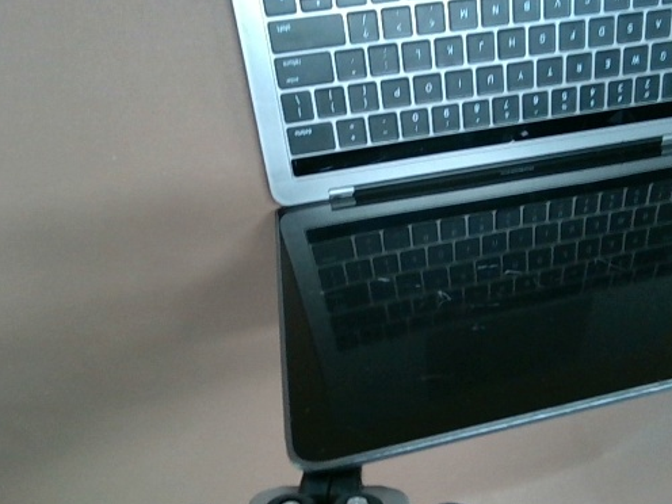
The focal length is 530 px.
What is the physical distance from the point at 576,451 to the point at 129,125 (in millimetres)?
407

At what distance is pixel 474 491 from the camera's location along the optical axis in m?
0.42

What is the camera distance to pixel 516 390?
0.15m

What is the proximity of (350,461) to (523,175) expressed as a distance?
0.23 metres

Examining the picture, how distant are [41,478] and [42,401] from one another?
2.43 inches

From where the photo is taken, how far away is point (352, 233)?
0.886 feet

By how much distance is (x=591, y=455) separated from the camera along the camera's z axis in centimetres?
41.9

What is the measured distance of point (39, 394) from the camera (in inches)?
13.49

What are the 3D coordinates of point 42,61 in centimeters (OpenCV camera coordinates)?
(-15.1, -9.8, 28.2)

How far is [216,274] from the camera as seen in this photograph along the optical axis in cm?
33.0

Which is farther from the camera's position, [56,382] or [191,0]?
[56,382]

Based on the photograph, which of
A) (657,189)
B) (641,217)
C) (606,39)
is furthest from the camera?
(606,39)

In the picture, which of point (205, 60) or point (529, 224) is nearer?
point (529, 224)

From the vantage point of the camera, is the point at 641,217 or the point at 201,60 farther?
the point at 201,60

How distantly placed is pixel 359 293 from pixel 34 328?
226 mm

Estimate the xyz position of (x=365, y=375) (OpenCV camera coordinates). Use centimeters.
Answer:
(0.9, 3.9, 16.5)

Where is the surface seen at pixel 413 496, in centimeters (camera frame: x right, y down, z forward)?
(6.2, 19.5, 40.9)

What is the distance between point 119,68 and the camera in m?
0.29

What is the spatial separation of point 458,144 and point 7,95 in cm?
24.7

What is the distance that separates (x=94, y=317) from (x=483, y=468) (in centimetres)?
30.7

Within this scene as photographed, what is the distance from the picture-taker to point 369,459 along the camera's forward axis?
0.14 metres

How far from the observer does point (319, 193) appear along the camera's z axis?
1.034ft

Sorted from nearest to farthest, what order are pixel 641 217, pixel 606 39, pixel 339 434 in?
1. pixel 339 434
2. pixel 641 217
3. pixel 606 39
